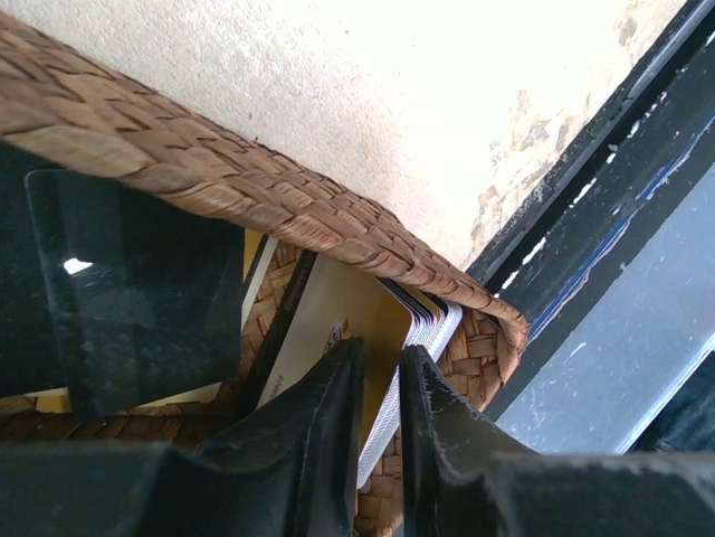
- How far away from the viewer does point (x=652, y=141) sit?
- 27.7 cm
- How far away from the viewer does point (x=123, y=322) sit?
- 15.9 cm
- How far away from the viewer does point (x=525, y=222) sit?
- 25.8 cm
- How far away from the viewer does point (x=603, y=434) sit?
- 54.7 cm
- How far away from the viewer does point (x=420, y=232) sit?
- 21.7 cm
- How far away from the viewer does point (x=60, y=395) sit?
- 16.3 cm
